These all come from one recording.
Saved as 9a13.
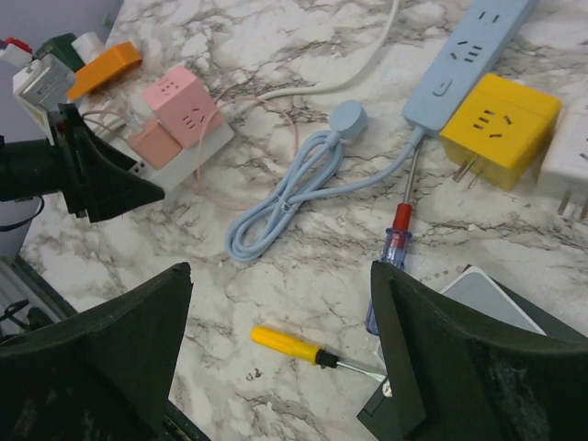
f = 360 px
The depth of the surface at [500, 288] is twenty-five centimetres.
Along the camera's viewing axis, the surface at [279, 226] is thirty-eight centimetres out.
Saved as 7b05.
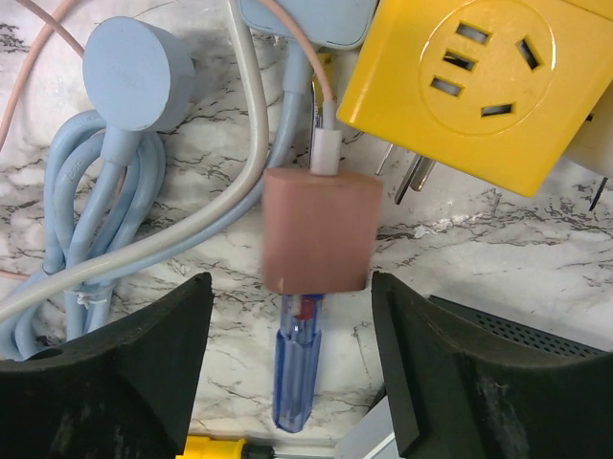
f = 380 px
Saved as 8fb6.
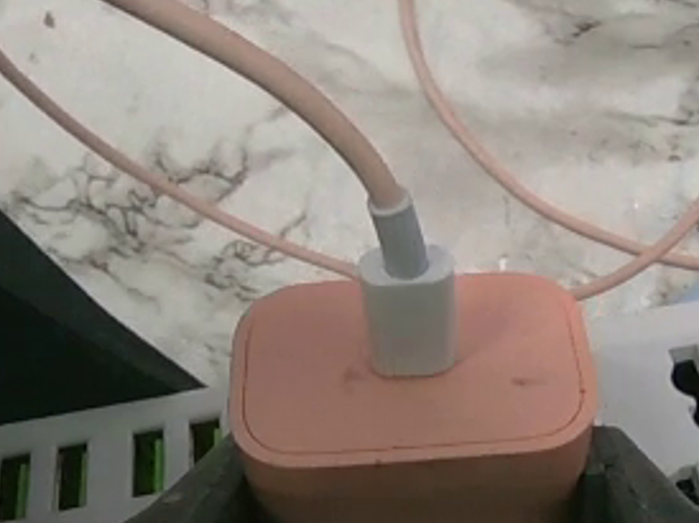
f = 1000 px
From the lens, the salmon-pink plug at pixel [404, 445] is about eleven centimetres away.
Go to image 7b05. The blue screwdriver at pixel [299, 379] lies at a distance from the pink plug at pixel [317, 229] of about eight centimetres.
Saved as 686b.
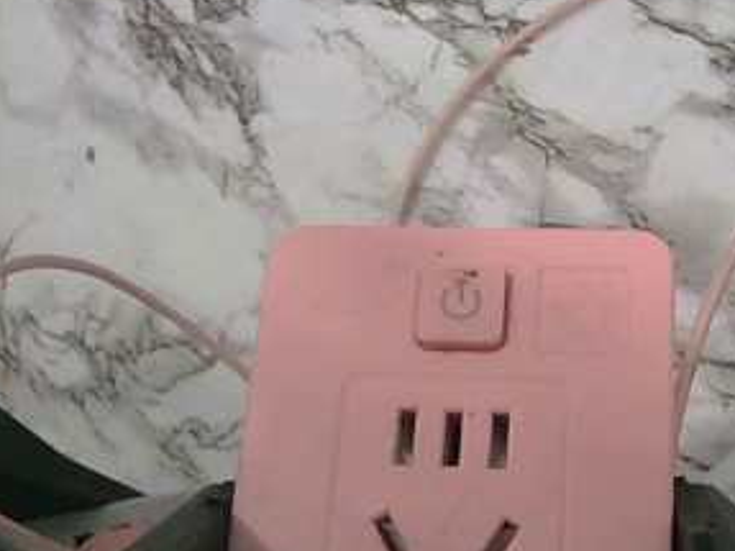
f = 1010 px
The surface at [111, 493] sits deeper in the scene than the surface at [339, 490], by eleven centimetres.
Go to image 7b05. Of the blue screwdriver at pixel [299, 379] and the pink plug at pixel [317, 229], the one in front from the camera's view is the pink plug.
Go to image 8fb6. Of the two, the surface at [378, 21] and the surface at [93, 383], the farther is the surface at [378, 21].
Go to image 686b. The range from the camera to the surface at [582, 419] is thirteen centimetres.
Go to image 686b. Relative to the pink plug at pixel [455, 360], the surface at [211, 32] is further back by twenty-one centimetres.
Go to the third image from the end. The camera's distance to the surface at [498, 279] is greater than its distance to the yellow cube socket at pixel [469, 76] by nine centimetres.
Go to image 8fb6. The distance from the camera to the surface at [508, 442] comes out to eleven centimetres.
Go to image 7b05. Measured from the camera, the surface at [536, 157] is ten centimetres away.
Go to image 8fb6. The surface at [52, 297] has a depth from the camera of sixteen centimetres.
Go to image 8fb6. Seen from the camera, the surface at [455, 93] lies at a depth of twenty-eight centimetres.
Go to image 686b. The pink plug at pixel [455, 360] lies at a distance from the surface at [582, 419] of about two centimetres.
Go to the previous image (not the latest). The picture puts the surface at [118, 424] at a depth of seventeen centimetres.
